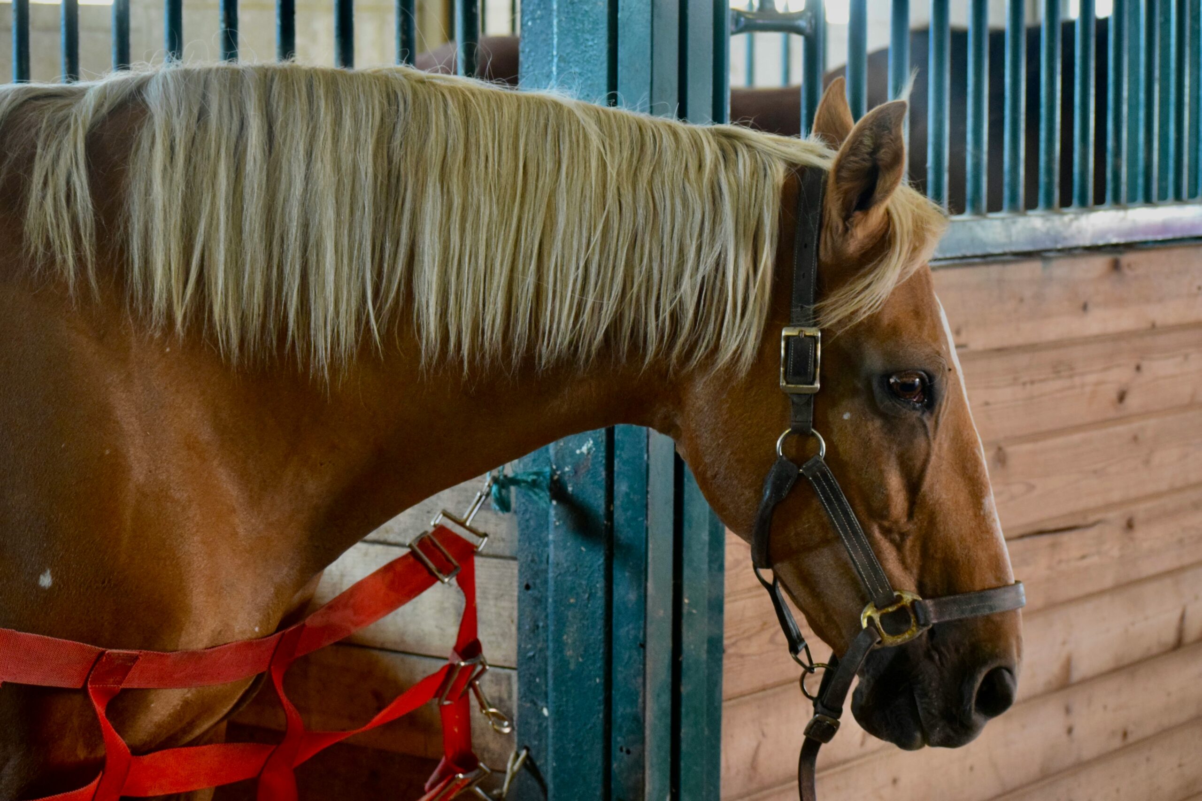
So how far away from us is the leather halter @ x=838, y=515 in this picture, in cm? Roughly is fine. 151
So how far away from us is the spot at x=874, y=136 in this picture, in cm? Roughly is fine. 144
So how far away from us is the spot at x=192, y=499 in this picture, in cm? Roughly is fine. 142
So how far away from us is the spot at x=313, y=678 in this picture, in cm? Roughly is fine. 206
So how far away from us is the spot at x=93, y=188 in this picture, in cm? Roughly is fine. 141
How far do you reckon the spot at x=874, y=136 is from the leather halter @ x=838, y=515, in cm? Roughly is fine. 37
